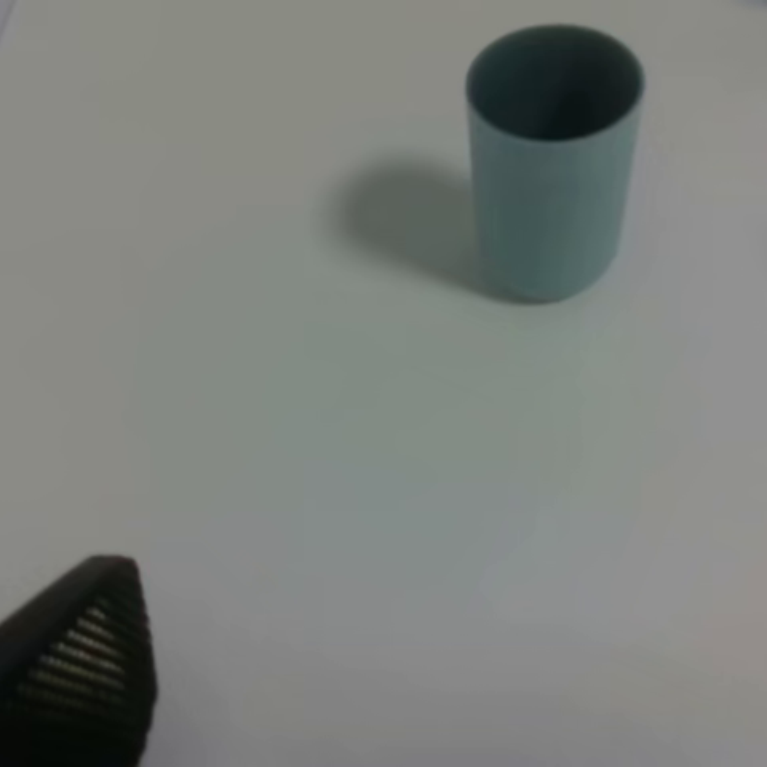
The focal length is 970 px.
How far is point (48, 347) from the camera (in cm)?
47.0
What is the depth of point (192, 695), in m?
0.353
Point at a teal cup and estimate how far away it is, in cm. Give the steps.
Location: (553, 91)
Edges: (472, 163), (630, 163)
Span in pixels = 630 − 472 = 158 px
Physical span ≈ 6.5 cm
Depth = focal length × physical span / span in pixels = 970 × 6.5 / 158 = 39.9 cm
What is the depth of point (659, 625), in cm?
35.6
